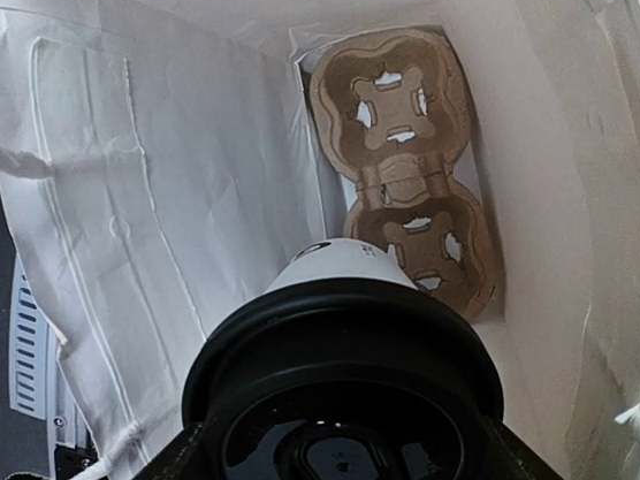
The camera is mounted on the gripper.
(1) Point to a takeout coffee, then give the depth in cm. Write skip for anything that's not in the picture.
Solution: (343, 344), 7.7 cm
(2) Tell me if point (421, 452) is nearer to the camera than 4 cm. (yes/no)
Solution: no
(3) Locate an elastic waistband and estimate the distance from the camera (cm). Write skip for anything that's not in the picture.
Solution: skip
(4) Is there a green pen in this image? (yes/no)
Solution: no
